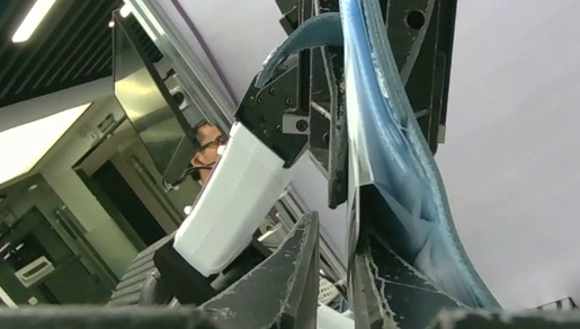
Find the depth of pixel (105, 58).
Approx. 176.1 in
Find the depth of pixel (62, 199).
Approx. 196.2 in
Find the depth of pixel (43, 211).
Approx. 194.5 in
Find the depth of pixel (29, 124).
Approx. 168.2 in
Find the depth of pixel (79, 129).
Approx. 197.1 in
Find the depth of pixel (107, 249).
Approx. 199.3 in
